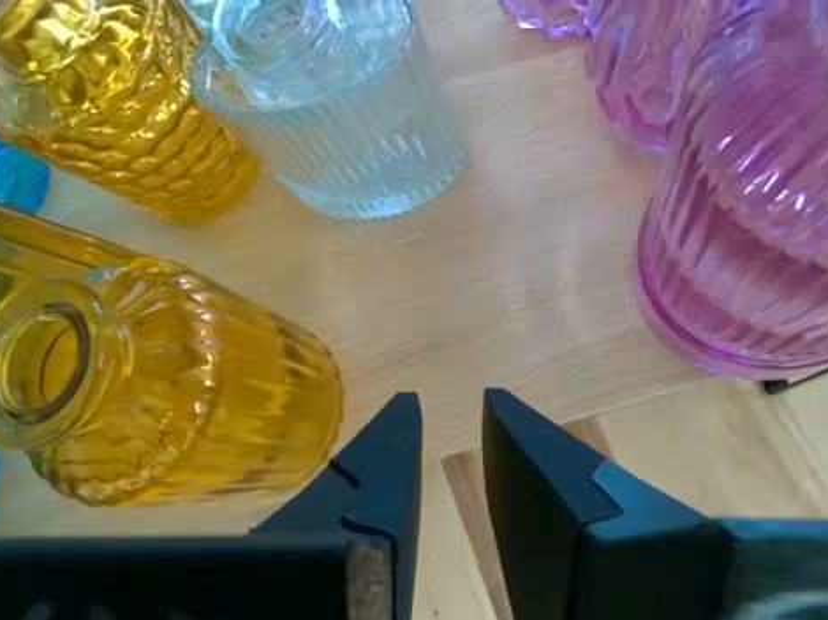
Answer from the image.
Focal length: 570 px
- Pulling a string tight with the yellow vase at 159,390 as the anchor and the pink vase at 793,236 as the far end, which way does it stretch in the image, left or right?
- Right.
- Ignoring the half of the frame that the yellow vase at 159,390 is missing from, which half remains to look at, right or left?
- Left.
